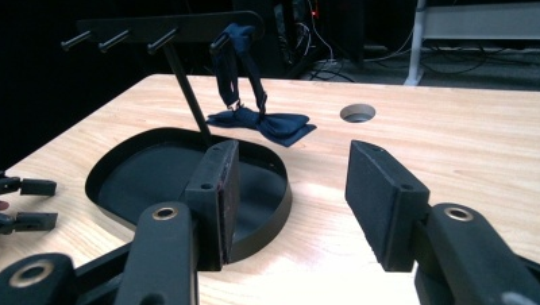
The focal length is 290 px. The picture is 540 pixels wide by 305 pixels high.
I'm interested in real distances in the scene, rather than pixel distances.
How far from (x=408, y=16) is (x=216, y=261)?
196.5 centimetres

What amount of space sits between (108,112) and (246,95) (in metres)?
0.313

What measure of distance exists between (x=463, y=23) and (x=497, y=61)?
1.523 feet

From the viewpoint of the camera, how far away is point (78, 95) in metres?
1.188

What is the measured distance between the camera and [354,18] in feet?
4.841

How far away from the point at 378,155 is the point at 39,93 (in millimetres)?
1337

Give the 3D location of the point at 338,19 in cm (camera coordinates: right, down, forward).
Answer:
(39.5, -77.1, 169.8)

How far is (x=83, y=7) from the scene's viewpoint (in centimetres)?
114.3

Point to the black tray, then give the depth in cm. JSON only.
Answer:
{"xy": [120, 188], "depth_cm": 40.9}

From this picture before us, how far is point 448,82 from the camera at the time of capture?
60.55 inches

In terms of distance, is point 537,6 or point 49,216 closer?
point 49,216

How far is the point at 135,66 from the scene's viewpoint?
4.521 ft

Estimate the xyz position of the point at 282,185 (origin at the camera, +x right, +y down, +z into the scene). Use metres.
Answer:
(0.015, 0.038, 0.340)

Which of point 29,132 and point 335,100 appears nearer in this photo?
point 335,100

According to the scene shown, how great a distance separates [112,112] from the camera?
24.34 inches

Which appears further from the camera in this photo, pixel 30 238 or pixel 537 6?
pixel 537 6

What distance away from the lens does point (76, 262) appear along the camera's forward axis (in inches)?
12.82

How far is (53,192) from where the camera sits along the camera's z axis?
16.88 inches
